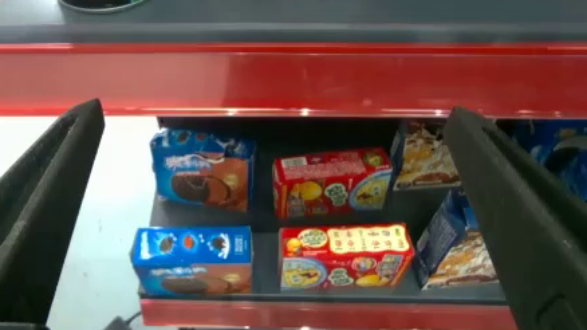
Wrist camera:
* **pixel x=536, y=55 to pixel x=316, y=189 straight line (centimeters):** 37.7
* **pixel x=316, y=189 farther than pixel x=536, y=55 by (centimeters):** 35.4
* **straight-line distance pixel x=136, y=30 to pixel x=453, y=211 (centimeters):** 38.4
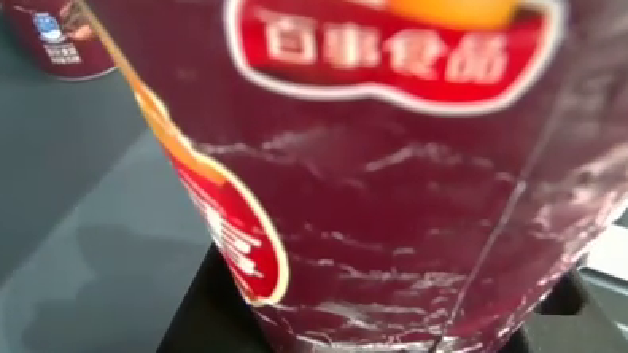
* **pixel x=126, y=224 to pixel x=339, y=317 straight line (centimeters):** 23.7
* **straight-line distance pixel x=56, y=339 to pixel x=78, y=107 (centimeters):** 14.4
